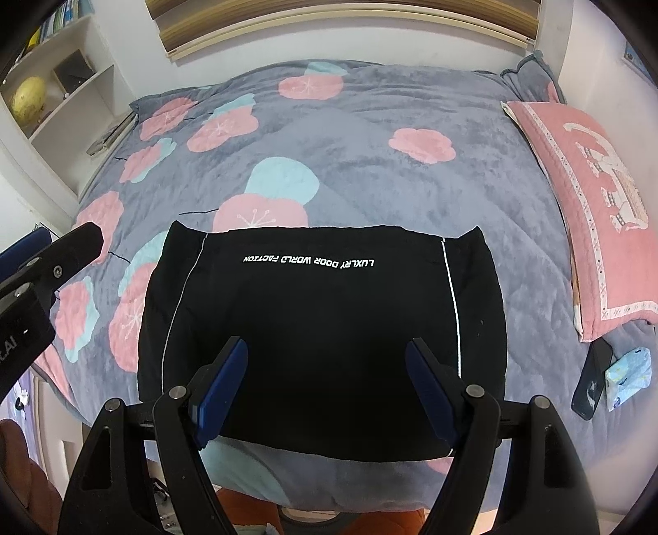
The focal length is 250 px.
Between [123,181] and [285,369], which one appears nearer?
[285,369]

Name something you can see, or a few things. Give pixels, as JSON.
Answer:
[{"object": "pink pillow", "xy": [596, 206]}, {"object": "blue tissue pack", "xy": [629, 379]}, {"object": "black phone", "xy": [592, 379]}]

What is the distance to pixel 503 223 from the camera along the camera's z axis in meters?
0.392

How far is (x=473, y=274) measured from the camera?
0.292m

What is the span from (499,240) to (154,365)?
60.2 cm

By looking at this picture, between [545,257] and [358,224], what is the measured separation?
37.1cm

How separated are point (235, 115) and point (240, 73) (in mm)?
313

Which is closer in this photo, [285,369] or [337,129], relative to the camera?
[285,369]

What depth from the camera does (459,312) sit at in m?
0.277

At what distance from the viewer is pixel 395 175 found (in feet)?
1.529

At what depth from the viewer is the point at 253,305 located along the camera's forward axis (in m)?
0.303

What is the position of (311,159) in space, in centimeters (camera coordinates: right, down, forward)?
(-3.6, -24.9, 51.1)

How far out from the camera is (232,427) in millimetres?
269

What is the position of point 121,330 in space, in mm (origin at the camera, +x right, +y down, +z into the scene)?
(-429, 120, 383)

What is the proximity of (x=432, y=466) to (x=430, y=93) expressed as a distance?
34.54 inches

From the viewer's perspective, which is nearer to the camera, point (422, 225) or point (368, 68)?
point (422, 225)

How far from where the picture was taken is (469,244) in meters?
0.311

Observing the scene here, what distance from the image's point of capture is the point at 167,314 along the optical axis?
313mm
